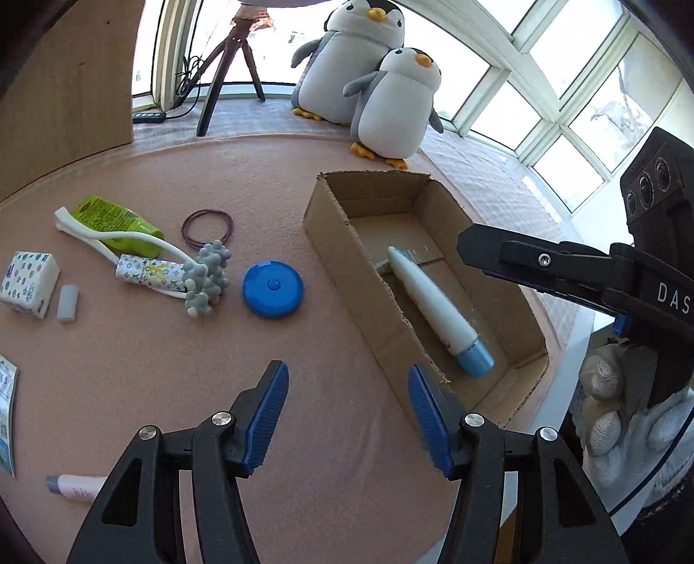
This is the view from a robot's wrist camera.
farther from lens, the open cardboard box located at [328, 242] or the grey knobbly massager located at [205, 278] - the open cardboard box
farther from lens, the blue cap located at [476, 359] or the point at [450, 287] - the point at [450, 287]
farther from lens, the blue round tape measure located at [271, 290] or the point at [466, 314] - the point at [466, 314]
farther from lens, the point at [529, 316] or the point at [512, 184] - the point at [512, 184]
